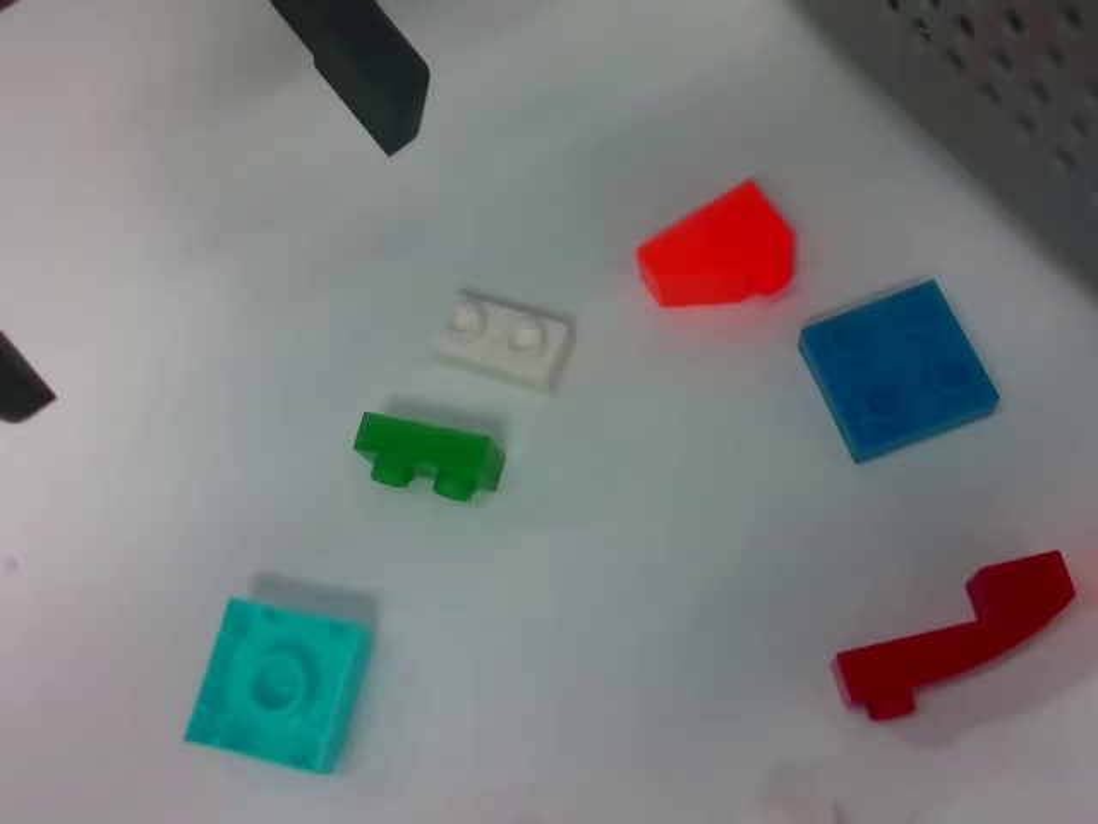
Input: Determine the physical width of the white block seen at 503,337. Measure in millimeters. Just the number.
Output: 19
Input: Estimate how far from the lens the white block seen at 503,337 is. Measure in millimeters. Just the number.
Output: 245
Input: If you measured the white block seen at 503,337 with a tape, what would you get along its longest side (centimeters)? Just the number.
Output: 3.1
